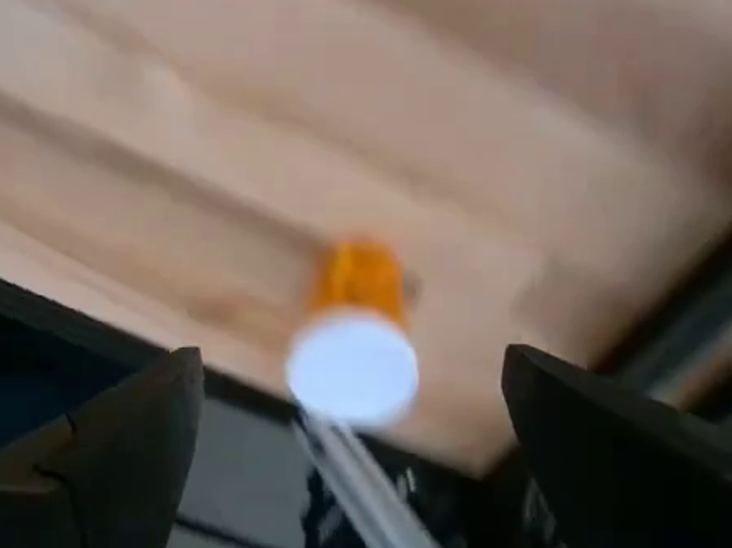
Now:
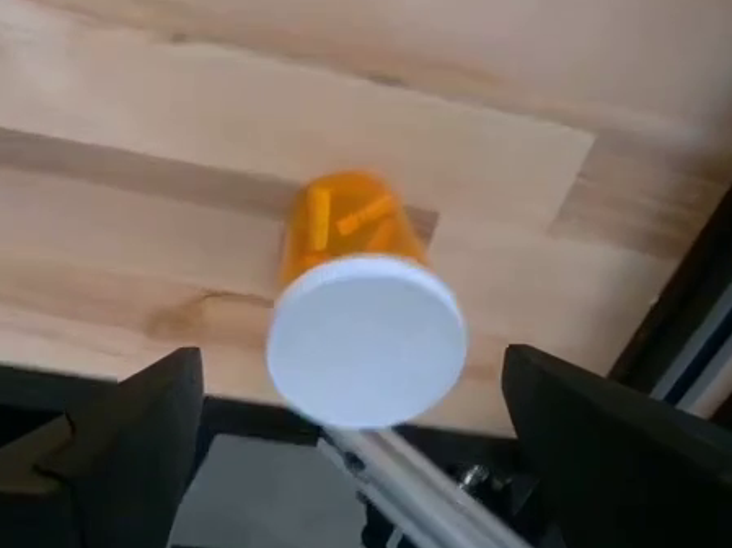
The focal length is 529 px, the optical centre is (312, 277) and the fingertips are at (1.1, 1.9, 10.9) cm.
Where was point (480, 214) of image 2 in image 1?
[457, 292]
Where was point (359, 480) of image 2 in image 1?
[317, 461]
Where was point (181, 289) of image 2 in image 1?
[225, 291]
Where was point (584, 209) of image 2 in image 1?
[534, 308]
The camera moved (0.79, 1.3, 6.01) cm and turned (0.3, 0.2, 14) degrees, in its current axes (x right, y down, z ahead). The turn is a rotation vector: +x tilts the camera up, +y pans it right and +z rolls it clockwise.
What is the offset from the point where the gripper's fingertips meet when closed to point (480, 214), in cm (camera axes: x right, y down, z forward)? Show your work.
Match in image 1: (457, 292)
Lens distortion: small
Corrected for the turn = (457, 292) rotated by (-0.3, -0.2, -14) degrees = (455, 259)
Disparity in y = 259 − 214 = 45 px
Pixels from centre = 259 − 277 = -18 px
Depth = (focal length × move down − pixels from centre × move ahead) / disparity = (529 × 1.3 − (-18) × 6.01) / 45 = (687.7 − (-108.18)) / 45 = 795.88 / 45 = 17.7 cm
Right of the camera = (x − centre x) × depth / focal length = (480 − 312) × 17.7 / 529 = 5.6 cm
Down from the camera = (y − centre y) × depth / focal length = (214 − 277) × 17.7 / 529 = -2.1 cm
Offset = (right, down, depth) − fingertips = (5.6, -2.1, 17.7) − (1.1, 1.9, 10.9) = (4.5, -4.0, 6.8) cm
Would closing now pinch that exact spot? no
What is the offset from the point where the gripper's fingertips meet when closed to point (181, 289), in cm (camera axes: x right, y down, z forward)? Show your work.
Match in image 1: (225, 291)
Lens distortion: small
Corrected for the turn = (225, 291) rotated by (-0.3, -0.2, -14) degrees = (229, 315)
Disparity in x = 229 − 181 = 48 px
Pixels from centre = 229 − 312 = -83 px
Depth = (focal length × move right − pixels from centre × move ahead) / disparity = (529 × 0.79 − (-83) × 6.01) / 48 = (417.91 − (-498.83)) / 48 = 916.74 / 48 = 19.1 cm
Right of the camera = (x − centre x) × depth / focal length = (181 − 312) × 19.1 / 529 = -4.7 cm
Down from the camera = (y − centre y) × depth / focal length = (289 − 277) × 19.1 / 529 = 0.4 cm
Offset = (right, down, depth) − fingertips = (-4.7, 0.4, 19.1) − (1.1, 1.9, 10.9) = (-5.8, -1.5, 8.2) cm
Would closing now pinch that exact spot? no
